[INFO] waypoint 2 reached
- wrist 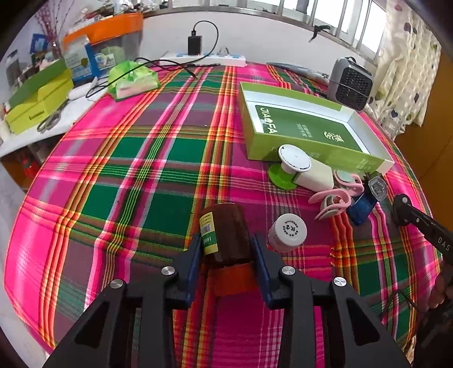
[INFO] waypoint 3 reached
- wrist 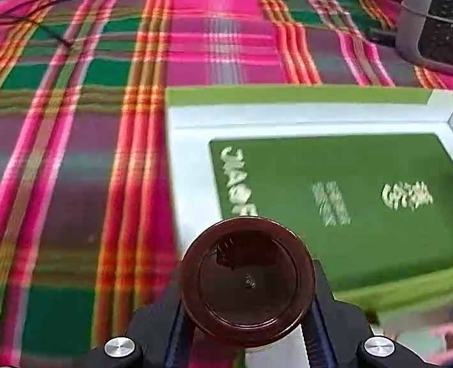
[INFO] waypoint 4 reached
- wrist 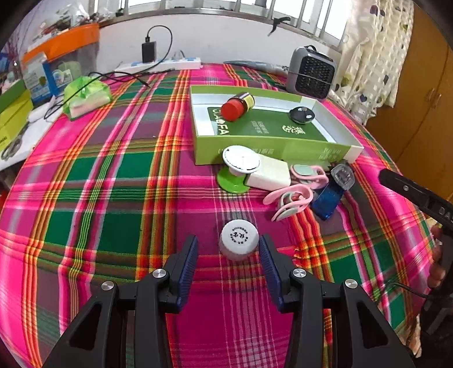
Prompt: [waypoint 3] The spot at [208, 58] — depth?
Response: 32.5 cm

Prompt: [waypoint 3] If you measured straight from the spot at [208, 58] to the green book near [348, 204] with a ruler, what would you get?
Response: 17.5 cm

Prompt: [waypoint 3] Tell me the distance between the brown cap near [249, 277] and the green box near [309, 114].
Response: 20.0 cm

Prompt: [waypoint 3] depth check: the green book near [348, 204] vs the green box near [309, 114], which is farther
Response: the green box

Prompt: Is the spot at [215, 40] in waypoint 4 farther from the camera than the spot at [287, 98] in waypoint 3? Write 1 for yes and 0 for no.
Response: 1

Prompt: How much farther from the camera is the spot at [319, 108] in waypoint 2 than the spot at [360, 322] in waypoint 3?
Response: 17.4 cm

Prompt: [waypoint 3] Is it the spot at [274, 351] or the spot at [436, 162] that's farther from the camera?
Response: the spot at [436, 162]

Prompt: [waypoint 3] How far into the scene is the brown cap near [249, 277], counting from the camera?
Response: 9.2 cm

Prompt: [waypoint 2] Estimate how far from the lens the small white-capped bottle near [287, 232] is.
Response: 11.9 cm

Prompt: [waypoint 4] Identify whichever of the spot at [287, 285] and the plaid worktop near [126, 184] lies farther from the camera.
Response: the plaid worktop near [126, 184]

